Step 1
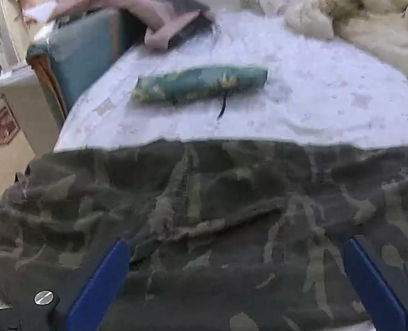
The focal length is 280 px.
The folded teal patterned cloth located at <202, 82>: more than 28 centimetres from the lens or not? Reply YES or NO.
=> YES
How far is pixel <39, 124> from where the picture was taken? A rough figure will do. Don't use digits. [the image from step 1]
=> ninety-two centimetres
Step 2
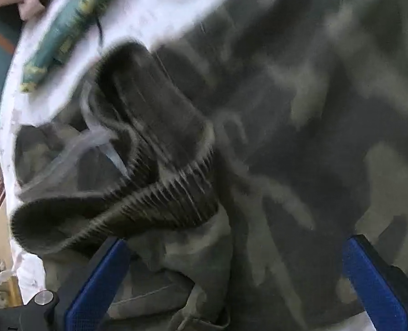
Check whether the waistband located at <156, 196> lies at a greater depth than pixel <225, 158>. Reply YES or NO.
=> NO
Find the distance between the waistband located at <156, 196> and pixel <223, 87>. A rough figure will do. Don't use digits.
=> ten centimetres
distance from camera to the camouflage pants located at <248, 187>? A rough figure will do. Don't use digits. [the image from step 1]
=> thirty-six centimetres
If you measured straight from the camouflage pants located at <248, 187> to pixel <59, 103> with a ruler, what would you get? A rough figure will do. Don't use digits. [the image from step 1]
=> fifty-three centimetres
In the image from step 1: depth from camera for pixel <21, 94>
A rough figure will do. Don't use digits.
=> eighty-three centimetres
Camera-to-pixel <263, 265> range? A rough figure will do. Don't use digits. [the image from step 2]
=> seventeen centimetres
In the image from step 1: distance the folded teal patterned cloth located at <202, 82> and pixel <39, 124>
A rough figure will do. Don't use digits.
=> seventy centimetres
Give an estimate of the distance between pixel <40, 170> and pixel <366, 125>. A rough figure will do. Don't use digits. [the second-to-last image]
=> sixty centimetres
